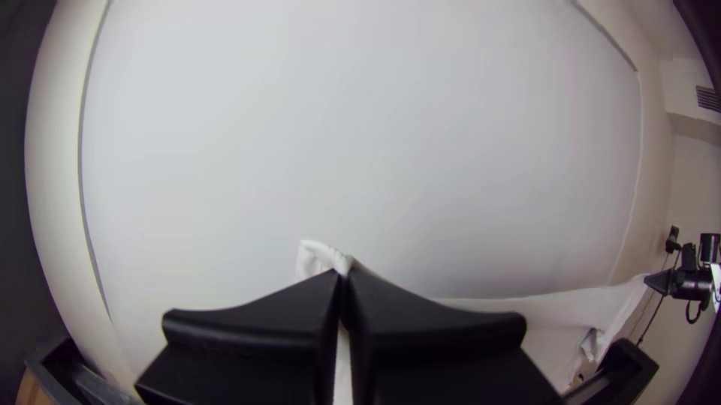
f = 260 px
Checking: how far is the surface at (x=300, y=184) from my camera right now? Use cm. Just the number.
Answer: 32.8
Estimate how far from the lens the surface at (x=289, y=205) is. Use cm. Just the number.
Answer: 33.3
Could you estimate how far the surface at (x=445, y=159) is from the camera? Use cm. Just the number.
Answer: 29.6
which is nearer, the surface at (x=474, y=212) or the surface at (x=154, y=160)
Answer: surface at (x=474, y=212)
what is distance between the surface at (x=154, y=160) and the surface at (x=342, y=142)
Use cm. Just the number.
Answer: 33.3
